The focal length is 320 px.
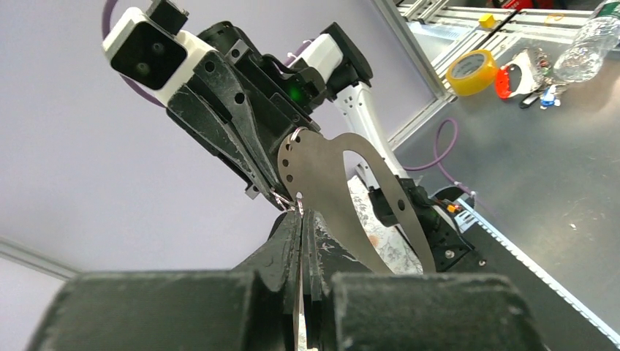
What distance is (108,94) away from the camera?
652 mm

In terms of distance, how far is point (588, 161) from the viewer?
0.483 metres

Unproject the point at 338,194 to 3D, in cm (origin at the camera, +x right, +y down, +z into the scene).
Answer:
(1.5, 0.9, 18.2)

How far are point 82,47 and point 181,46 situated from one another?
0.535 meters

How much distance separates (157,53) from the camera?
21.9cm

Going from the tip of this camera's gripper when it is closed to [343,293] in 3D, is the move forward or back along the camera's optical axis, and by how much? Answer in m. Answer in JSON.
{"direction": "back", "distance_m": 0.117}

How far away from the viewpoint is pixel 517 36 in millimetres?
754

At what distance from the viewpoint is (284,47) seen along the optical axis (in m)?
0.686

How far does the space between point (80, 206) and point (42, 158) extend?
137mm

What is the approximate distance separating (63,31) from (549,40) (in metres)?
0.985

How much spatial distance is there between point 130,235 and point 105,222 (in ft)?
0.225

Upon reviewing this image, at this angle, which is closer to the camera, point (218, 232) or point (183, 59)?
point (183, 59)

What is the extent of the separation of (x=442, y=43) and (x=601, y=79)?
49.0cm

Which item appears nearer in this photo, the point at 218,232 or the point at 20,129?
the point at 20,129

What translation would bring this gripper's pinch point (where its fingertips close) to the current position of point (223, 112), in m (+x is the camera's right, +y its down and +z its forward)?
(-0.057, -0.064, 0.063)

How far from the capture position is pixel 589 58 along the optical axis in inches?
21.39

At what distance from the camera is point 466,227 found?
0.553m

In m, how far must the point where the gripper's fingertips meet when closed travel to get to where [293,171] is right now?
0.034

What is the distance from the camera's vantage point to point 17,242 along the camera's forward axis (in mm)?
760

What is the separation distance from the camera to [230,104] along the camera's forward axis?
0.204 m

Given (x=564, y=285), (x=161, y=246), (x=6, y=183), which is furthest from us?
(x=161, y=246)

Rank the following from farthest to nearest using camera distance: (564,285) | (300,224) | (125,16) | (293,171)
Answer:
(564,285) → (125,16) → (293,171) → (300,224)

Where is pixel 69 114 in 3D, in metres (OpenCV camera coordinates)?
(-0.508, -0.135, 0.651)

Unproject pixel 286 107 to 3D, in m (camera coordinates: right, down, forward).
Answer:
(-0.018, -0.053, 0.232)

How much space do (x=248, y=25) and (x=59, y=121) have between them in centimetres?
44.4

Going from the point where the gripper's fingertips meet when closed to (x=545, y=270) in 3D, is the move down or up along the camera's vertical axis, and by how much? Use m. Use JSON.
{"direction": "down", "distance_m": 0.110}
